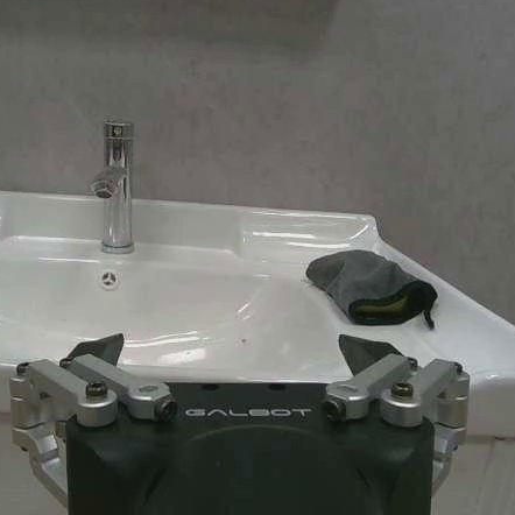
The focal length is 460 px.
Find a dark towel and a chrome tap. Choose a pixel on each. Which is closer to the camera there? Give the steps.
Dark towel: at (367, 284), depth ≈ 49.1 cm
Chrome tap: at (111, 185), depth ≈ 55.9 cm
Compare the depths: 49.1 < 55.9
Closer to the camera: dark towel
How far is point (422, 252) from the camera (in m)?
0.77
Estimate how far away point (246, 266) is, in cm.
67.6
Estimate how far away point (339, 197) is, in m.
0.75
